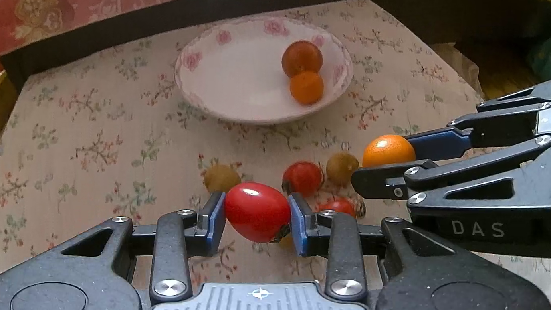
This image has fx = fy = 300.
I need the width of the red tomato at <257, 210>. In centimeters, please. I'd put it at 3.1 centimeters.
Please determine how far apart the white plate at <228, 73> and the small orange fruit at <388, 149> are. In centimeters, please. Roughly 21.2 centimeters in a straight line.
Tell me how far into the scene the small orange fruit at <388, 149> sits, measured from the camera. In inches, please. About 6.3 inches from the camera.
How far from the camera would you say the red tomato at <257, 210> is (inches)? 5.3 inches.
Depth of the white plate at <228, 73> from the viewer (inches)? It's 12.8 inches away.
